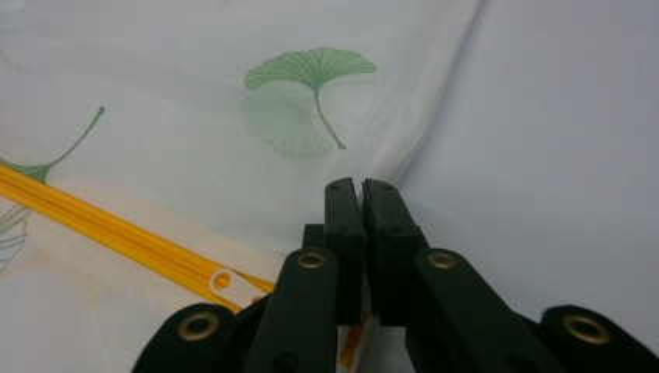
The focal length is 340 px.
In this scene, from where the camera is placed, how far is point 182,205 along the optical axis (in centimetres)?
11.2

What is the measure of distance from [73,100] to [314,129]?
0.371 ft

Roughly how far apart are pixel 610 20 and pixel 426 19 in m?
0.09

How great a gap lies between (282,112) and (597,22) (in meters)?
0.16

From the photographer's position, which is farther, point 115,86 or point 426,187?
point 115,86

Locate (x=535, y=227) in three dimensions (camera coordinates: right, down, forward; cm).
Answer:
(7.0, 1.4, 11.2)

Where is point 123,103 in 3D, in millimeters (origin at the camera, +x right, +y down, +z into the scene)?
(-92, -38, 150)

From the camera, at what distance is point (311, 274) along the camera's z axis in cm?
6.6

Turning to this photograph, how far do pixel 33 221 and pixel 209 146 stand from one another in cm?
6.1

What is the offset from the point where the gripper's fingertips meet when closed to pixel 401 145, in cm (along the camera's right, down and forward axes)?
(1.6, -2.3, 0.4)

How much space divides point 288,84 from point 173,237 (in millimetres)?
82

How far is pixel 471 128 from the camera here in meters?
0.13

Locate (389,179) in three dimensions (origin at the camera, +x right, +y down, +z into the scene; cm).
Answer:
(2.0, -0.2, 11.1)

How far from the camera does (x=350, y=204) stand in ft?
0.29

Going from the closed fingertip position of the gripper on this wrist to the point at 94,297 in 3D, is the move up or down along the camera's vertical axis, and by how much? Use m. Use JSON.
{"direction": "down", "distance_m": 0.023}

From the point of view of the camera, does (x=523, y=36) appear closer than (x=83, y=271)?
No

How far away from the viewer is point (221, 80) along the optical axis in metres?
0.15

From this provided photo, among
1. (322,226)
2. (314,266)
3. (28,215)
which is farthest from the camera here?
(28,215)

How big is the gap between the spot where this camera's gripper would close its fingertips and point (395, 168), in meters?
0.02

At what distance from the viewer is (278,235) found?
0.335 feet

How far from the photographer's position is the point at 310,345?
50 millimetres

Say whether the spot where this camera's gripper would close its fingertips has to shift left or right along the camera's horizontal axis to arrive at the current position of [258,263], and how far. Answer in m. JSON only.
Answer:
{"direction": "left", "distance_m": 0.029}

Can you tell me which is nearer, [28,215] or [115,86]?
[28,215]

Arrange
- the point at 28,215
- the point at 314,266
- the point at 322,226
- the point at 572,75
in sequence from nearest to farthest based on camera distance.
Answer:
the point at 314,266 < the point at 322,226 < the point at 28,215 < the point at 572,75

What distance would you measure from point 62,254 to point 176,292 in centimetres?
4.0

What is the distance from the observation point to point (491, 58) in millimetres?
152

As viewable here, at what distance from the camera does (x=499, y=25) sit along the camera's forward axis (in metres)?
0.16
